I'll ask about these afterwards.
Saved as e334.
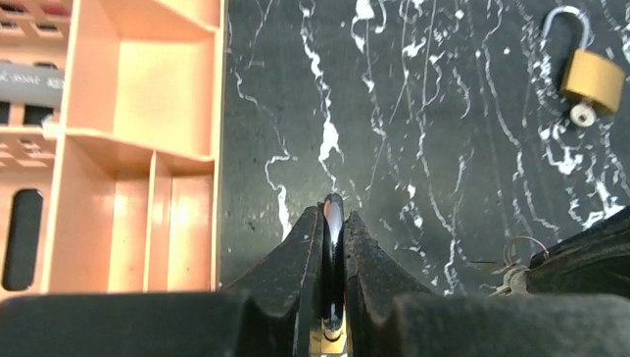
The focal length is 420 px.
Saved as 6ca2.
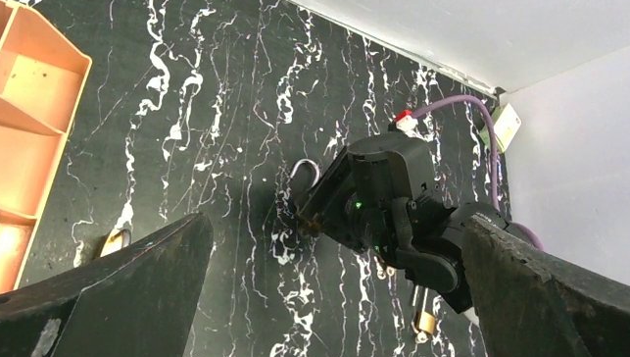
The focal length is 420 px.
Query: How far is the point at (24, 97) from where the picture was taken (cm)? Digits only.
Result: 42.1
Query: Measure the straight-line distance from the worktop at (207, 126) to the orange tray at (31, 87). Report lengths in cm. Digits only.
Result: 17.8
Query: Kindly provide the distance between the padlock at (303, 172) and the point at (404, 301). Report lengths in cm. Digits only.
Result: 25.0
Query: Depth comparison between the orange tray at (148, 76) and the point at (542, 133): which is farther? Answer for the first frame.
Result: point at (542, 133)
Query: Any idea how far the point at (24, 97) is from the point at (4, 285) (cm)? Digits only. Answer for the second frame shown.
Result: 17.8
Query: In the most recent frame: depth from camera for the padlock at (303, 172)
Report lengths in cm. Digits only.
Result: 58.6
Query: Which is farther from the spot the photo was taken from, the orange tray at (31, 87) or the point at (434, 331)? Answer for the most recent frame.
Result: point at (434, 331)
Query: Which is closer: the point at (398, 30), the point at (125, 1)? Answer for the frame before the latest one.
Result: point at (125, 1)
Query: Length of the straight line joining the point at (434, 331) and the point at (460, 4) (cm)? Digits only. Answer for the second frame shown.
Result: 52.8
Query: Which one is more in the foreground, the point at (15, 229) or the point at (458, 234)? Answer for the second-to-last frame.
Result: point at (15, 229)
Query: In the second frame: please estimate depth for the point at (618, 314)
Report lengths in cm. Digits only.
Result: 6.3
